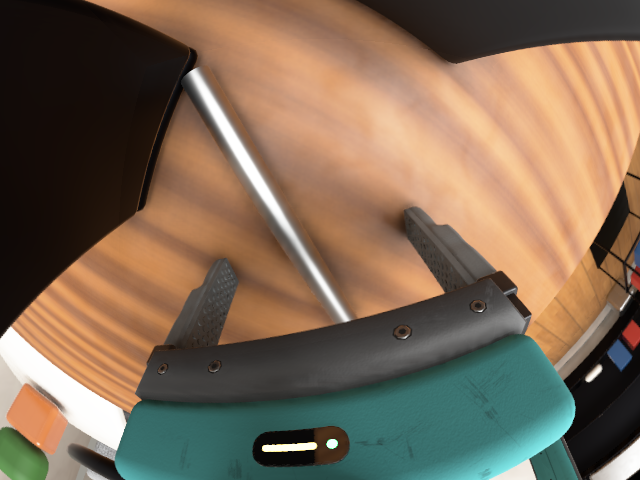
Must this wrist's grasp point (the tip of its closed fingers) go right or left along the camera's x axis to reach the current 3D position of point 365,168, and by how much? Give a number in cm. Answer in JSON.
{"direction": "right", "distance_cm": 2.7}

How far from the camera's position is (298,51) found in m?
0.103

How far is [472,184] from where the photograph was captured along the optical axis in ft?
0.453

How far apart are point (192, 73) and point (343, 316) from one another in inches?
6.36

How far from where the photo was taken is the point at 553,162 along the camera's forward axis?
0.130 meters

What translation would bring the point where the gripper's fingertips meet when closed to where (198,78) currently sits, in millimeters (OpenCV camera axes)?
(-54, -80, -60)

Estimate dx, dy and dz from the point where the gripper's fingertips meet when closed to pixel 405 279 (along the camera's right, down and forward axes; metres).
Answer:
(0.061, 0.022, 0.015)

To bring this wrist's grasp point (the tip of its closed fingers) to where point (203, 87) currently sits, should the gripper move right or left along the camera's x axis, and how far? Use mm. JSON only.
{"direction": "left", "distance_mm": 52}

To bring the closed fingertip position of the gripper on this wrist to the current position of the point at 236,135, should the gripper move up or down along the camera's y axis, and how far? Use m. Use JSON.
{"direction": "up", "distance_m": 0.053}

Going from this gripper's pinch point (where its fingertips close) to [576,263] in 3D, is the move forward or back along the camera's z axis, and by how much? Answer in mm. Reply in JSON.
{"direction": "forward", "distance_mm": 25}

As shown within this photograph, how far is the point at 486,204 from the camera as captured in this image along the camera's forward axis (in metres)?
0.144

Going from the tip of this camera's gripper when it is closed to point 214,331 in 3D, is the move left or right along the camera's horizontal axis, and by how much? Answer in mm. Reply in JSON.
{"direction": "left", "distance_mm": 50}

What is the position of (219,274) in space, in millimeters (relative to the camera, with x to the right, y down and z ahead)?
(-57, 20, 138)

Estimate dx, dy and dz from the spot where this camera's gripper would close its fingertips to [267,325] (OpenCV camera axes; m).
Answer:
(-0.037, 0.059, 0.028)

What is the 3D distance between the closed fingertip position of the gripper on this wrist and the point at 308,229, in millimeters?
13

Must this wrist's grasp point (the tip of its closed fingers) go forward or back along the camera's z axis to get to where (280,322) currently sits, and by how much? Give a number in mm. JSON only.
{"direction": "forward", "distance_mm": 27}

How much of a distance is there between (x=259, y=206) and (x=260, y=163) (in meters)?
0.021

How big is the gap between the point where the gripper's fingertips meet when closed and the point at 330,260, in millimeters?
13

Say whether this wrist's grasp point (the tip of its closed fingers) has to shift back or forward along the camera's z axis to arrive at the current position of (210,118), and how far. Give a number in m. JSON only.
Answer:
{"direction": "back", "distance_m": 0.050}
